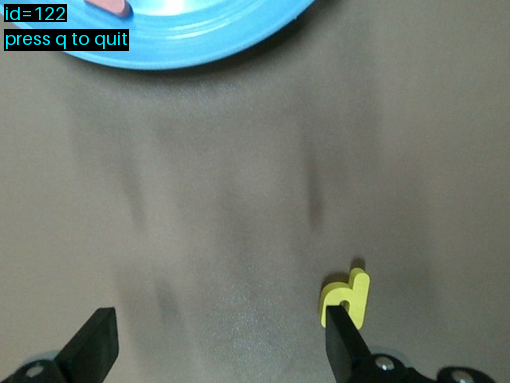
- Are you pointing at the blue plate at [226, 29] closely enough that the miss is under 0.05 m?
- no
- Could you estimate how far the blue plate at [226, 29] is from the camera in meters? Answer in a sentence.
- The blue plate at [226, 29] lies at roughly 0.158 m from the camera.
